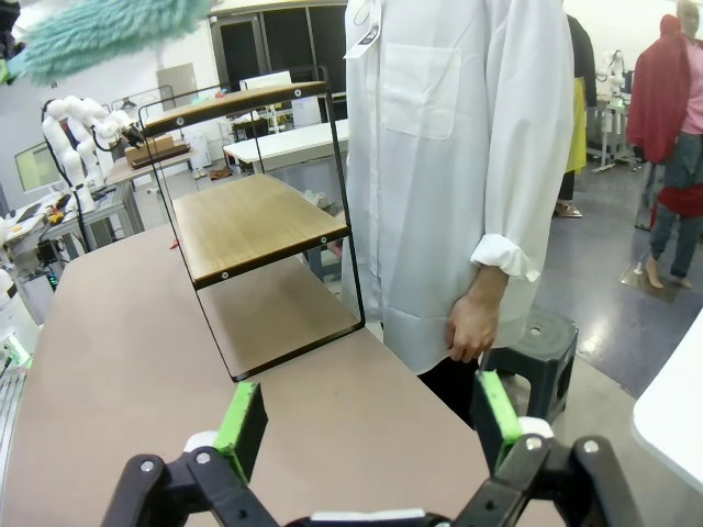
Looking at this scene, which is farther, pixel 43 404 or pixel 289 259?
pixel 289 259

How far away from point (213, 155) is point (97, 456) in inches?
224.91

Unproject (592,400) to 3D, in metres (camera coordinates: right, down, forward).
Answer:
(0.901, 0.478, 1.242)

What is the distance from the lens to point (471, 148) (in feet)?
1.646

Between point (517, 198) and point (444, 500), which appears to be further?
point (517, 198)

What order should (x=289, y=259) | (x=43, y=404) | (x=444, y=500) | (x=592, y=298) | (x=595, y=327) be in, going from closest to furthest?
1. (x=444, y=500)
2. (x=43, y=404)
3. (x=289, y=259)
4. (x=595, y=327)
5. (x=592, y=298)

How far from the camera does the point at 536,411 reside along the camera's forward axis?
42.10 inches

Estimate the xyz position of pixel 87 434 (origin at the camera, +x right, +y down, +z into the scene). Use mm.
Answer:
(-368, 224, 430)

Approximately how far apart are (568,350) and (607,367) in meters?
0.540

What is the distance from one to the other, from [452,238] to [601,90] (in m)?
4.123

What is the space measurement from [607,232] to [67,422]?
2.916 meters

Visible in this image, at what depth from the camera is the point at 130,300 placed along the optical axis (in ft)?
2.431

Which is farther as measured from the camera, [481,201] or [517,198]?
[481,201]

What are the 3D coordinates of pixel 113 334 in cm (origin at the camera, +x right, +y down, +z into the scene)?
(-44.3, 11.4, 63.7)

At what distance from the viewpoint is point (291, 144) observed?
206.6cm

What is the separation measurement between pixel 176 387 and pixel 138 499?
19.34 inches

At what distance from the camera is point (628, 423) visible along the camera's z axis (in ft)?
3.649

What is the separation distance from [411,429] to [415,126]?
0.387m

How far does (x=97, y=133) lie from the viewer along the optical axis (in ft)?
6.405

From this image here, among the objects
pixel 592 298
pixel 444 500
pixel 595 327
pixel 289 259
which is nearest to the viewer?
pixel 444 500

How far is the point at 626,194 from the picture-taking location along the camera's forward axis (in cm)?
281.7

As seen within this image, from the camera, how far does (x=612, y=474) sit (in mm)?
73

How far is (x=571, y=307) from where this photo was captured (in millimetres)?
1745
